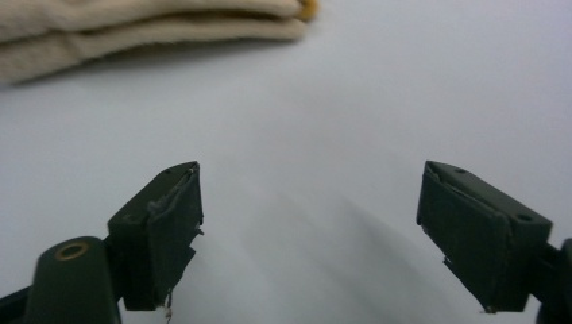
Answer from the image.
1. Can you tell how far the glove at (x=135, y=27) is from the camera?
Approximately 6.4 in
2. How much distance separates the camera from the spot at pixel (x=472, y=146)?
Approximately 5.8 in
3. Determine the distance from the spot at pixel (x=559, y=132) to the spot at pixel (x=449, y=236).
Approximately 4.9 in
